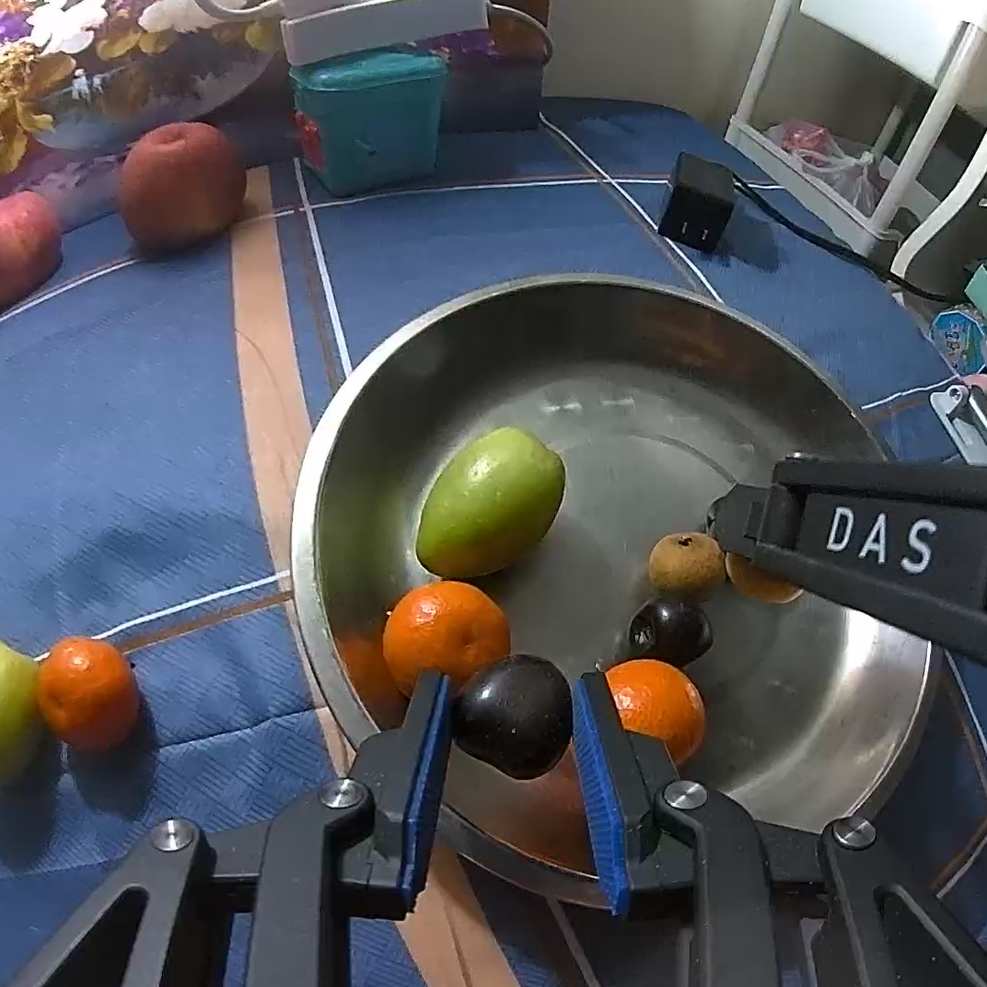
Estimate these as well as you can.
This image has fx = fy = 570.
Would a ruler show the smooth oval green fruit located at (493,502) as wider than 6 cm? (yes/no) no
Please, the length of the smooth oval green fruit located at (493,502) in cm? Around 5.2 cm, longest side.
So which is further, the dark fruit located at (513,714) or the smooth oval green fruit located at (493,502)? The smooth oval green fruit, I'd say.
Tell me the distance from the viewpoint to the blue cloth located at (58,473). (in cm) Somewhere near 18.4 cm.
